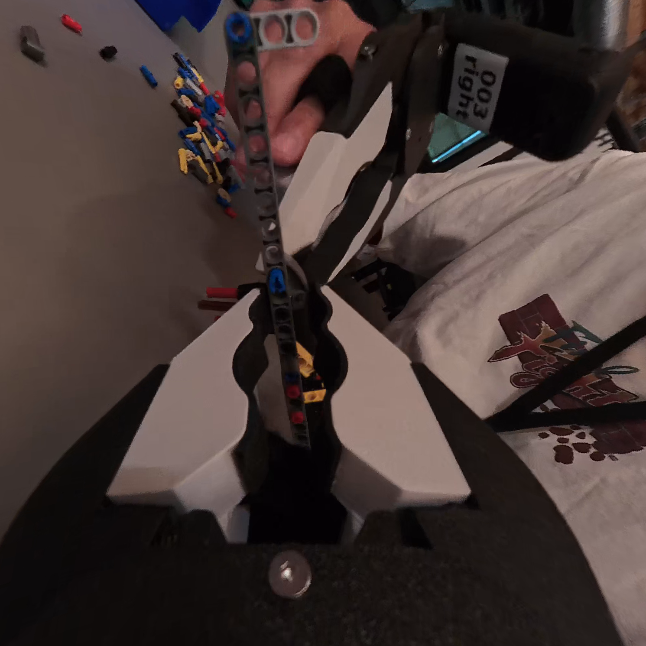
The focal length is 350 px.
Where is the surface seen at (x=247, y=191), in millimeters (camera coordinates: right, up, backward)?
(-74, 124, -331)

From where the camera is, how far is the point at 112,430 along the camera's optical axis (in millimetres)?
71

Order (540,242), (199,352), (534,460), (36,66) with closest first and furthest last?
(199,352) < (36,66) < (534,460) < (540,242)

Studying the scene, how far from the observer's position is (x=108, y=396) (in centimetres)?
13.3

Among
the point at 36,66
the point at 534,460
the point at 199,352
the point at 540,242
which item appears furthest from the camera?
the point at 540,242

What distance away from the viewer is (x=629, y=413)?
279 mm

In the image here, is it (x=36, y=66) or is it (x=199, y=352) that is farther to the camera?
(x=36, y=66)

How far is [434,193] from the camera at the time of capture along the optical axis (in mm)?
450

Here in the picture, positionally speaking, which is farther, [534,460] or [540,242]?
[540,242]

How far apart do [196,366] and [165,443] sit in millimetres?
26

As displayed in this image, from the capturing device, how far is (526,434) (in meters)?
0.314

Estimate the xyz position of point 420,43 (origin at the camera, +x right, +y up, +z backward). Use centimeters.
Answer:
(4.3, 12.8, -16.9)

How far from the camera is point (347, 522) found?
207 millimetres

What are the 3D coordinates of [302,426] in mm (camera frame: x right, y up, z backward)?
(-10, -47, -154)

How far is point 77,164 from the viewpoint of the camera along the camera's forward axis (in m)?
0.170

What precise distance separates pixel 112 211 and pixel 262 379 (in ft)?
0.421

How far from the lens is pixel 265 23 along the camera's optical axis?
86 mm

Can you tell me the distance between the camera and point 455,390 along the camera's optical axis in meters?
0.350

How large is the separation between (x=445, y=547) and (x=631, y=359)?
0.335 m

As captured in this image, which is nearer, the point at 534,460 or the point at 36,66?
the point at 36,66

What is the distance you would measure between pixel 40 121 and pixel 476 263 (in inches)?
15.28

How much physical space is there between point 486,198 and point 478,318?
6.08 inches

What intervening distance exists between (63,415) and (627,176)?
49.9 centimetres
